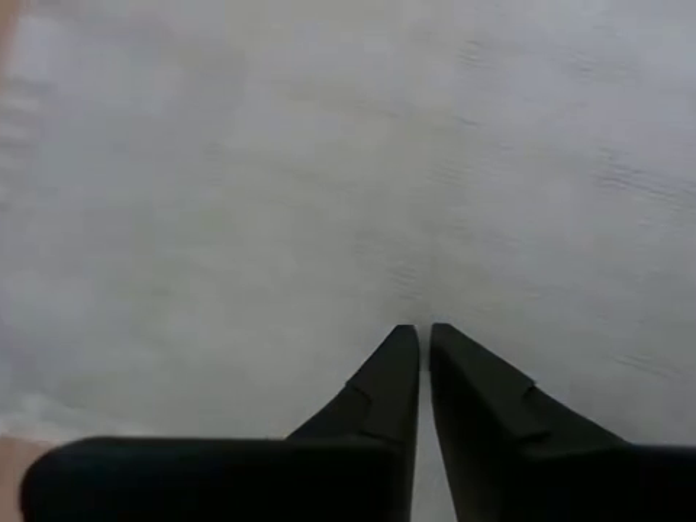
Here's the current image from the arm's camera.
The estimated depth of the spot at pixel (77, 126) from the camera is 14.4 cm.
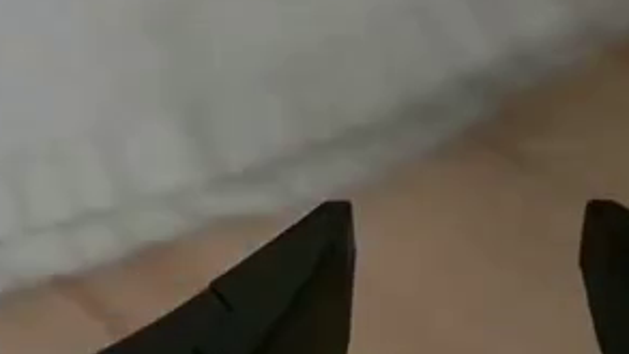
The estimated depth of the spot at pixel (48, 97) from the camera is 17.0 cm.
